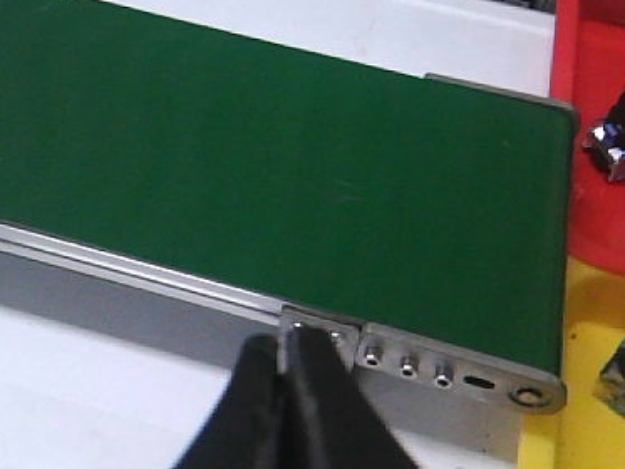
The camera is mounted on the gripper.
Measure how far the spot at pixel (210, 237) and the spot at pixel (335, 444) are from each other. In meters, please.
About 0.267 metres
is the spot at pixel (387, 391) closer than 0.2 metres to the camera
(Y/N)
N
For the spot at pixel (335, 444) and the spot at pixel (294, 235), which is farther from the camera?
The spot at pixel (294, 235)
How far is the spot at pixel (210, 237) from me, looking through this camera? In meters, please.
About 0.347 metres
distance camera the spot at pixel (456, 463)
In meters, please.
About 0.375 metres
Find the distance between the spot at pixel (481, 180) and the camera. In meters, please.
About 0.383 metres
